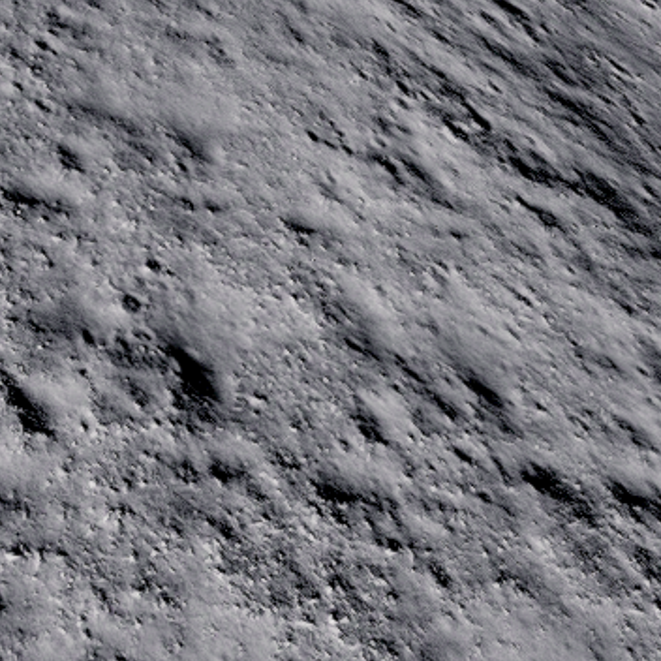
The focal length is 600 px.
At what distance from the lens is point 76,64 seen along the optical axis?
31.2ft

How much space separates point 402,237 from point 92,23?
6740 mm

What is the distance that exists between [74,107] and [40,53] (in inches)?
54.8

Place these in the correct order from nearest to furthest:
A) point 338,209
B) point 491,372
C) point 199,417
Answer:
point 199,417, point 491,372, point 338,209

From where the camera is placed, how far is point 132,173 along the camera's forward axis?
8746 mm

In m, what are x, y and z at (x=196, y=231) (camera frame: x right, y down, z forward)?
(-2.00, -1.46, 8.61)

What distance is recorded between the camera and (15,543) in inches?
227

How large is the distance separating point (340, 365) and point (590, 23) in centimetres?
1297

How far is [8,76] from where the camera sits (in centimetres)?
889

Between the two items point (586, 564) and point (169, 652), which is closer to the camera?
point (169, 652)

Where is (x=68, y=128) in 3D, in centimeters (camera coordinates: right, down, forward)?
(-409, -315, 877)

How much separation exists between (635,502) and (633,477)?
0.36 metres

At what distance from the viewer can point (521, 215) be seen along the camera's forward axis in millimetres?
11256

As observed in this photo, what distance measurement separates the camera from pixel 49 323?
7096 millimetres

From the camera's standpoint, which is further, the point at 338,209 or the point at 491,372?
the point at 338,209

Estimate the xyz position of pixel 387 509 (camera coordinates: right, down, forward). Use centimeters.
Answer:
(63, 213, 742)

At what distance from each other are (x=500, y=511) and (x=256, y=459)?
3146mm

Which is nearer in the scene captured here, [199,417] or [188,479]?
[188,479]

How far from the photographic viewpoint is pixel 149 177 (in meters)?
8.83

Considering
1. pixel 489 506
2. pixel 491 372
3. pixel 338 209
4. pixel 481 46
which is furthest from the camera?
pixel 481 46

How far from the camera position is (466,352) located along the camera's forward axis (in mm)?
9184

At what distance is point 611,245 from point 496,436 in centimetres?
508

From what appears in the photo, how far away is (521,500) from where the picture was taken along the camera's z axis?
8155mm
